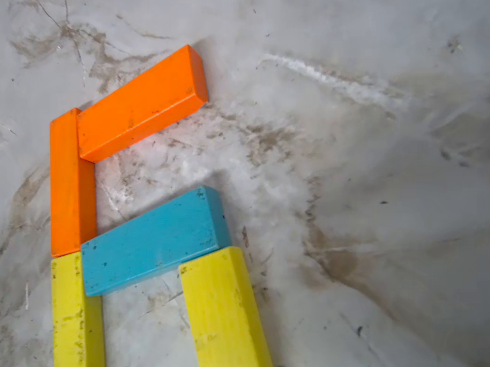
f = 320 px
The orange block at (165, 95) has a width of 3.2cm.
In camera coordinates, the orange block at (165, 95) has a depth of 16.9cm.
